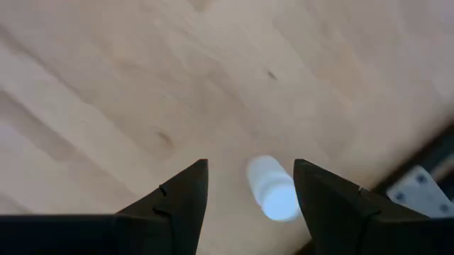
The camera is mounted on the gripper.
Can you tell me the distance from the gripper's fingers to the white bottle at (272, 188)?
9 centimetres.

